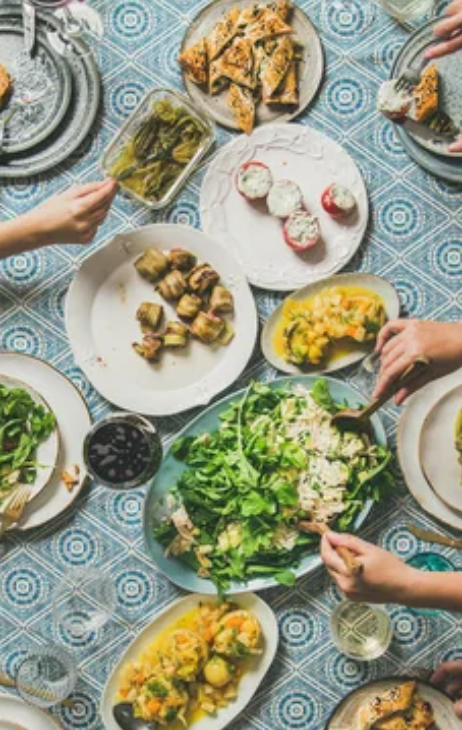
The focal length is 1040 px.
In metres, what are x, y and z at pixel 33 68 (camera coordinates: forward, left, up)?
(2.28, 0.42, 0.63)

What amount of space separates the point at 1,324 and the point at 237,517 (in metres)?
0.66

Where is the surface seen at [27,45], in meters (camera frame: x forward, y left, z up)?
(2.28, 0.43, 0.68)

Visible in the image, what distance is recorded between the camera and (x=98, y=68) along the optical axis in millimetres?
2295

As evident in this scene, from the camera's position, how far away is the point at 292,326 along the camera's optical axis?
7.17 feet

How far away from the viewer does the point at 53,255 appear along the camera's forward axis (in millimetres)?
2266

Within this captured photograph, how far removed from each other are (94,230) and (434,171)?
724 millimetres

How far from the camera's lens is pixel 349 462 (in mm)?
2108

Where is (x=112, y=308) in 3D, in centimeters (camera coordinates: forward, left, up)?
(224, 25, 12)

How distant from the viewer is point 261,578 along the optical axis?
2.12m

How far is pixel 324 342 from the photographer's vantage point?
85.0 inches

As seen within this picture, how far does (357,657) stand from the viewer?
2.12 meters

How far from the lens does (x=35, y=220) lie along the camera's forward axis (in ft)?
7.06

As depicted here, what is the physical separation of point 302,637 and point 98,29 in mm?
1366

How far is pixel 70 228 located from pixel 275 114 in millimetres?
501

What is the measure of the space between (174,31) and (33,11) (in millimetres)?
299

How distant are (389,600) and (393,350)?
1.58 feet

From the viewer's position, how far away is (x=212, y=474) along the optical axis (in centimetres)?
214
